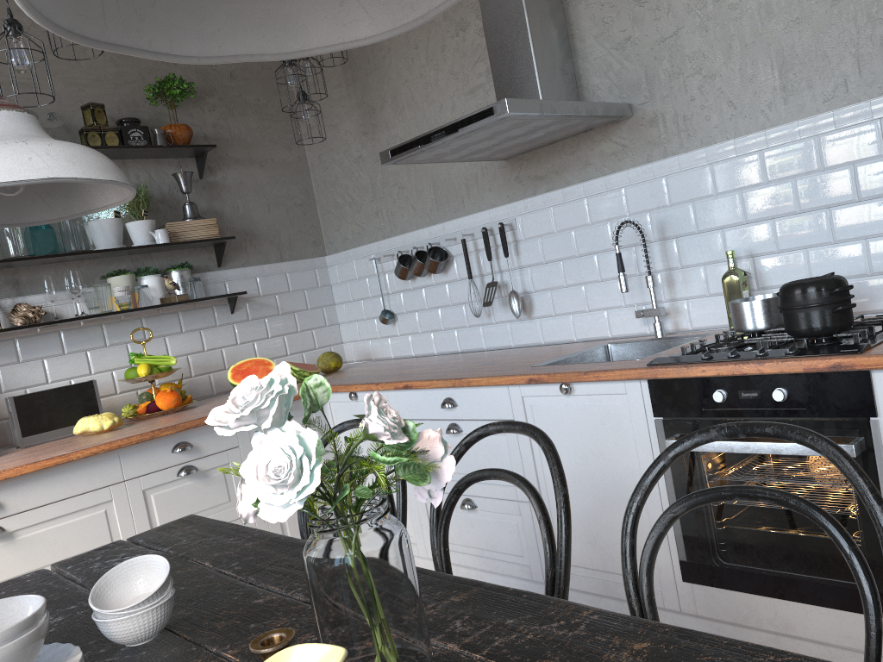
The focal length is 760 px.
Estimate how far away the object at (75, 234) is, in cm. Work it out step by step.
Edges: (72, 219), (78, 251)
Physical size ~ 15.3 cm
Size in the image = sqrt((78 - 72)**2 + (251 - 219)**2) = 33 px
Depth = focal length * physical size / size in the image = 760 * 15.3 / 33 = 352.4 cm
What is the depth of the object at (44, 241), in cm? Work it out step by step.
Edges: (29, 241), (56, 237)
Physical size ~ 12.9 cm
Size in the image = sqrt((56 - 29)**2 + (241 - 237)**2) = 27 px
Depth = focal length * physical size / size in the image = 760 * 12.9 / 27 = 363.1 cm
